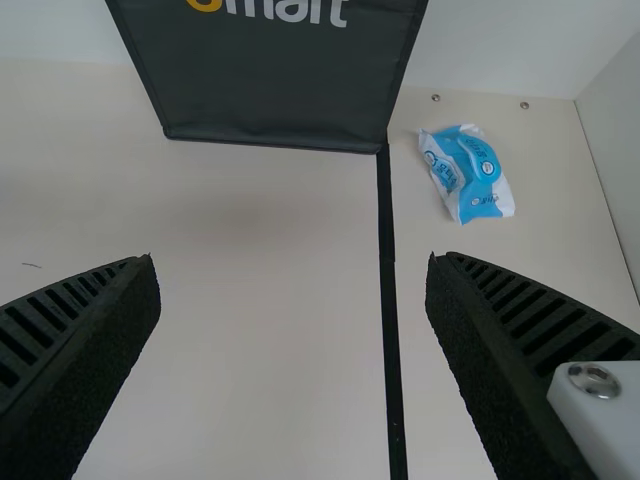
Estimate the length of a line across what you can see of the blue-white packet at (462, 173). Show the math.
Actual span ≈ 8.2 cm
Endpoints: (436, 185), (497, 158)
Span in the image = √((497 - 436)² + (185 - 158)²) = 67 px
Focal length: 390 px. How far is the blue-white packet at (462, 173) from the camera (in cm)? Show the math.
Depth = focal length · actual span / span in the image = 390 · 8.2 / 67 = 47.7 cm
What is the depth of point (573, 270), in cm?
48.6
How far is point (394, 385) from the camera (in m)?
0.41
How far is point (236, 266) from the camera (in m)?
0.45
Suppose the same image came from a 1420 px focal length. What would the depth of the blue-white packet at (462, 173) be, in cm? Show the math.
Depth = focal length · actual span / span in the image = 1420 · 8.2 / 67 = 173.8 cm
